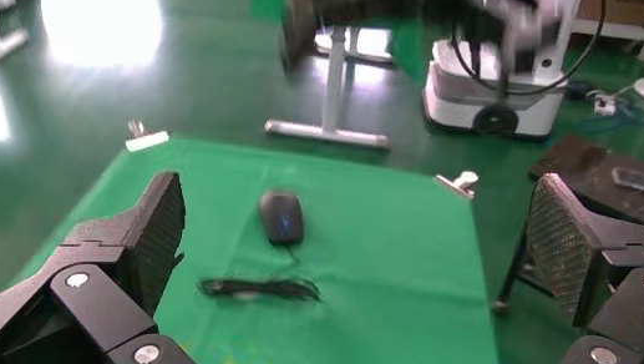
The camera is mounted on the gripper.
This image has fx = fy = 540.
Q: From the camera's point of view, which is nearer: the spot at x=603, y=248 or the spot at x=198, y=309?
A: The spot at x=603, y=248
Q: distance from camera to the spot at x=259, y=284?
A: 23 inches
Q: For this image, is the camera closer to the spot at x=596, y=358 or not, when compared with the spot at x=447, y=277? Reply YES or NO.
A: YES
